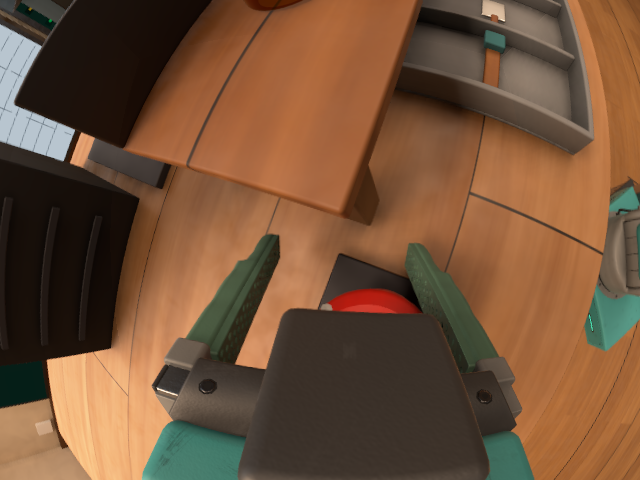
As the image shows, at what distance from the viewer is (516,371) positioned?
0.481ft

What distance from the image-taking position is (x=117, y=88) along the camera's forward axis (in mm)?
104

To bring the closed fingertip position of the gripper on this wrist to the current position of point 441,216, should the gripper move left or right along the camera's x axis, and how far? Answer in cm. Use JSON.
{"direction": "right", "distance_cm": 7.2}

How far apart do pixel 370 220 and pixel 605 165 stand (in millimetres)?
231

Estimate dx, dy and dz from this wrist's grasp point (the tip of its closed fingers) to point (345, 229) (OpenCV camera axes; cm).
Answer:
(0.4, -1.4, 2.9)

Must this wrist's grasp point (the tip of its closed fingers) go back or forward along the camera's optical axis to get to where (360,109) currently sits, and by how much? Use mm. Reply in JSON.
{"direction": "back", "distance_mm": 83}

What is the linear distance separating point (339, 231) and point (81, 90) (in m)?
0.195

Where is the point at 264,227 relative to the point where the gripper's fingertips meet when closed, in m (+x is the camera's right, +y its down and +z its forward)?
(-0.061, -0.017, 0.049)

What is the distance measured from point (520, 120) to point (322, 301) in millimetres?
208

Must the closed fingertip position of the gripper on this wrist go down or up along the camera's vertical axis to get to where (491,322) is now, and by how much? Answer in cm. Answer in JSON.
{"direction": "down", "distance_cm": 5.3}

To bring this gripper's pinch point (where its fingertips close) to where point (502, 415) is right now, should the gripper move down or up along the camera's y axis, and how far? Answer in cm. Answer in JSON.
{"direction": "down", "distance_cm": 3.5}

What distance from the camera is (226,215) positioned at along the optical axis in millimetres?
230

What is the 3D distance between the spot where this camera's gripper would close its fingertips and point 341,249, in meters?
0.029

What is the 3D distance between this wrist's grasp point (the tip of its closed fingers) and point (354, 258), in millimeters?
19

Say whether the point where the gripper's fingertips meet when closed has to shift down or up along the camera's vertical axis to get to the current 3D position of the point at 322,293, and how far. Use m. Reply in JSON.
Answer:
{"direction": "down", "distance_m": 0.033}

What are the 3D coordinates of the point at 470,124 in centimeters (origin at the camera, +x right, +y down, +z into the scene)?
(12.0, -9.2, 17.5)

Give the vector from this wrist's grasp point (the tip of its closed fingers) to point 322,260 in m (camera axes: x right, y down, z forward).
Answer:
(-0.013, 0.009, 0.032)

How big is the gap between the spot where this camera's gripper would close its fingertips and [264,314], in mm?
91

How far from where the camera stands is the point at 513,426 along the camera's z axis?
3.9 cm

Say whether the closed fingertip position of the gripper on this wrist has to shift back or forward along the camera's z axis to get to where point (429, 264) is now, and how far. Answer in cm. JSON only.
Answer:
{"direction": "back", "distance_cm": 3.4}
